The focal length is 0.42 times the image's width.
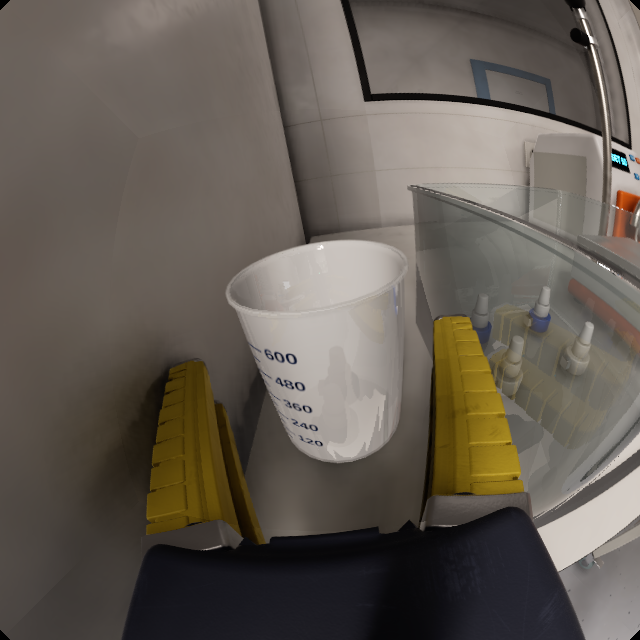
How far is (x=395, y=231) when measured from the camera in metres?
0.635

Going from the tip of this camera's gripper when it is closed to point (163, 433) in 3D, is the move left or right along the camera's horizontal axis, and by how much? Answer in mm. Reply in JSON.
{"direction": "left", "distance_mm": 58}

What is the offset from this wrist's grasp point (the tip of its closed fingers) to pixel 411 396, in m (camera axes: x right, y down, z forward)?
(0.073, 0.034, 0.060)

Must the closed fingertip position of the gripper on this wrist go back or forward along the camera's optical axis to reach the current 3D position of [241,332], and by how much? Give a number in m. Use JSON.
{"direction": "forward", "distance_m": 0.108}

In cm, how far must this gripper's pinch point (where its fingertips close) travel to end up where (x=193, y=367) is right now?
6.9

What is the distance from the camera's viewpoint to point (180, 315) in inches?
6.19

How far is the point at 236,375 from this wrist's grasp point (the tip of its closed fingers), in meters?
0.115

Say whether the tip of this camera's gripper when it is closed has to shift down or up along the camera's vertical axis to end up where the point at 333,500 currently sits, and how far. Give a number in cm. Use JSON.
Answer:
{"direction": "down", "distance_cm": 8.5}

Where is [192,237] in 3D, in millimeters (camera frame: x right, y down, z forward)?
(-94, -61, 177)

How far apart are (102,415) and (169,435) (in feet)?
0.133

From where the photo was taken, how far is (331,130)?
22.80 inches

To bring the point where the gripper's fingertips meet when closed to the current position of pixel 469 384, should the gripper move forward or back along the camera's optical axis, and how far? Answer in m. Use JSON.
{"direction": "back", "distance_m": 0.065}

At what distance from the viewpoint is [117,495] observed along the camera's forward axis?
0.077 m

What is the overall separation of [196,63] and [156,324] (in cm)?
25.3

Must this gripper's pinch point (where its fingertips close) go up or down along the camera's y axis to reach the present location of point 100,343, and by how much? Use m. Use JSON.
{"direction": "up", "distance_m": 0.018}

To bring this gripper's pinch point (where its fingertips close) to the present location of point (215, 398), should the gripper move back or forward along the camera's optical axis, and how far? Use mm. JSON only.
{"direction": "forward", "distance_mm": 42}

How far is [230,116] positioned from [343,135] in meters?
0.448

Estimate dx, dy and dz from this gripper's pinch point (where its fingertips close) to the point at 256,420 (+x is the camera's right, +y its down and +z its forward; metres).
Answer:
(-0.066, 0.074, 0.112)

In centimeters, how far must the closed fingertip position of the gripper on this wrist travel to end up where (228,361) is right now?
10.8

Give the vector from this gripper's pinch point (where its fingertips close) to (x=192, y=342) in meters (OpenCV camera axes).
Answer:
(-0.088, -0.013, 0.024)
